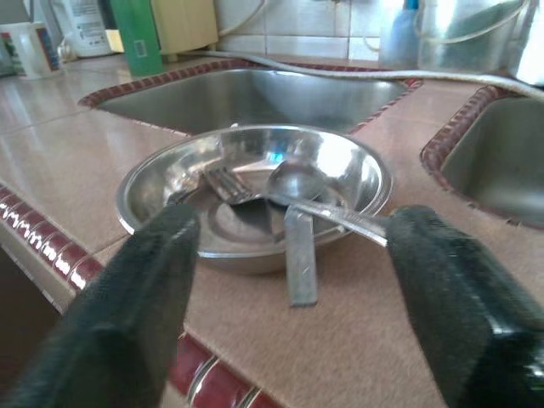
Compare the depth of the point at (289, 220) and the point at (230, 359); which is closer to the camera?

The point at (230, 359).

Is the point at (87, 137) in front of the spoon handle at (340, 216), as seen from the camera? (yes/no)

No.

The point at (478, 292) or the point at (226, 223): which one is farther away from the camera?

The point at (226, 223).

